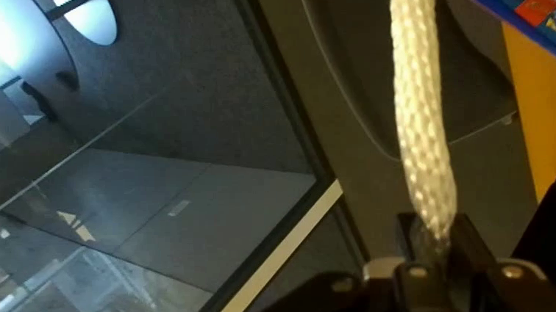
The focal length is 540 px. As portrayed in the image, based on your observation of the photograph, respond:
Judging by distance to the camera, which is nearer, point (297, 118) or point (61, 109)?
point (297, 118)

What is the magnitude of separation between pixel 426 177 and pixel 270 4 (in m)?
2.459

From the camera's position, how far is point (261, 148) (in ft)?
10.527

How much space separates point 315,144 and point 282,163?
13.41 inches

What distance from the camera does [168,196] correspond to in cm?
358.8

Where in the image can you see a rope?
(424, 93)

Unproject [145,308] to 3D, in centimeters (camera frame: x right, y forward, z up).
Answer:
(-66.0, 278.6, -77.4)

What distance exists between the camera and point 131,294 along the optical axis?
2.921 m

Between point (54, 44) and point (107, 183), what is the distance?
4.192ft

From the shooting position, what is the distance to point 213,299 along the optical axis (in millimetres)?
2634

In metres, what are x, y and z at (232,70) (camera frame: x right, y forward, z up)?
(-0.236, 2.902, 0.451)

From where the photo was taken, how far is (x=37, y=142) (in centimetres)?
474.5

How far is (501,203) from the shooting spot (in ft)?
7.505

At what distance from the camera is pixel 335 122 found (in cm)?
270.2

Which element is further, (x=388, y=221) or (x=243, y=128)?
(x=243, y=128)

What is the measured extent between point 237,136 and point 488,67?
2.501m

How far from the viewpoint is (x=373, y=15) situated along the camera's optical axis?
0.761m
